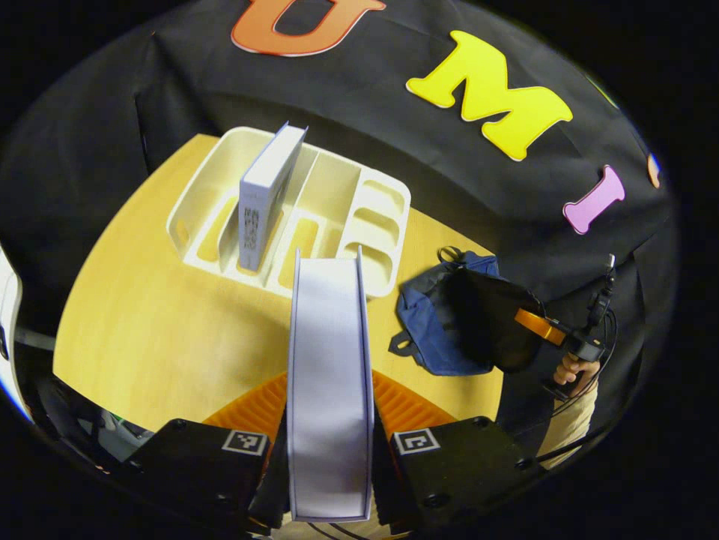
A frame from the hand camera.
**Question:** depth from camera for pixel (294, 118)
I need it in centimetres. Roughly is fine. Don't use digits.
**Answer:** Forty-one centimetres

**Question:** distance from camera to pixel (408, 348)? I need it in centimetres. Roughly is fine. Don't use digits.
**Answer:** Forty-eight centimetres

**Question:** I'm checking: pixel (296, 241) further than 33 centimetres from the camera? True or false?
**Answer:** True

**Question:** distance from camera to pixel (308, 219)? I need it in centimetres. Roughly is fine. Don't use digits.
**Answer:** Forty-eight centimetres

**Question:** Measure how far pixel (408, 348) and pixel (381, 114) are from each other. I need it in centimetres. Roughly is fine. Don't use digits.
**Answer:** Fifty-six centimetres

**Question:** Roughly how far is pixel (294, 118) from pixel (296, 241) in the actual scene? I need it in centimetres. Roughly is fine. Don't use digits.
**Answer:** Thirty-two centimetres

